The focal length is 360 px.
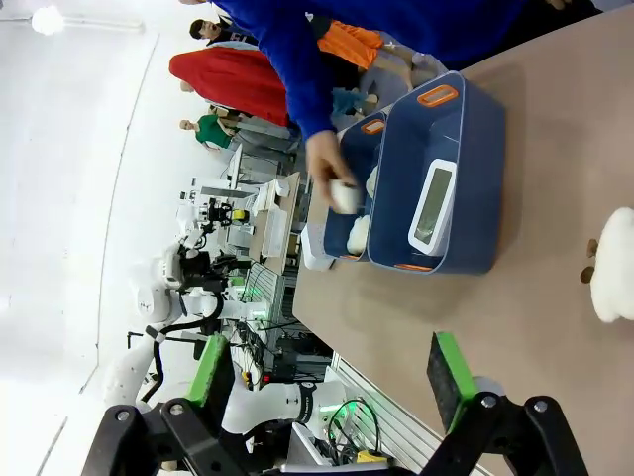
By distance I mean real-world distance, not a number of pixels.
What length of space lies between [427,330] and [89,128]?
147.77 inches

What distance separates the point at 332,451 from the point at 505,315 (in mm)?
873

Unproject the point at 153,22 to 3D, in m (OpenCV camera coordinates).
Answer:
(-1.818, -2.419, 3.136)

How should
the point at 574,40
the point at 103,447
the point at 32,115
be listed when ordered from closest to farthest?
the point at 103,447, the point at 574,40, the point at 32,115

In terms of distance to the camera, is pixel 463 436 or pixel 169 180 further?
pixel 169 180

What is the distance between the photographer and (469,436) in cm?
8.0

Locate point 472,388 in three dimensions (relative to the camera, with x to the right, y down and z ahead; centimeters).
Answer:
(4.8, 4.5, 9.9)

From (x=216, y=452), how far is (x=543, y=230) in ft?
1.392

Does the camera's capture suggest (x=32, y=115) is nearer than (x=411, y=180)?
No

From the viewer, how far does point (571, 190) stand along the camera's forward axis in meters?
0.340

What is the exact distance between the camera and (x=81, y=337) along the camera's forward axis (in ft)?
10.179

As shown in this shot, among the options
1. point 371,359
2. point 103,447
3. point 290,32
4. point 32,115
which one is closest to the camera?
point 103,447

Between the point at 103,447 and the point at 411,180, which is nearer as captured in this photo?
the point at 103,447

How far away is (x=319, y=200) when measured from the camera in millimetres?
1035

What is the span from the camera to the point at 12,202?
8.967 ft

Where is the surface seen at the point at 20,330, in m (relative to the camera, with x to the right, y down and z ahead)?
(-3.185, 0.933, 2.816)

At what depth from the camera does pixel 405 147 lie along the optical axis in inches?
23.45

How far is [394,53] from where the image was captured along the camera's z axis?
2.078 metres

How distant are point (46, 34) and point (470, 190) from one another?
178.61 inches

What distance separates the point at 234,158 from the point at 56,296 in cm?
237.1

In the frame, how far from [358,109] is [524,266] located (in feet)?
8.708

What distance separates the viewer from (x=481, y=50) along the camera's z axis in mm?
590

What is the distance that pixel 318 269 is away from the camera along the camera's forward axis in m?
0.944
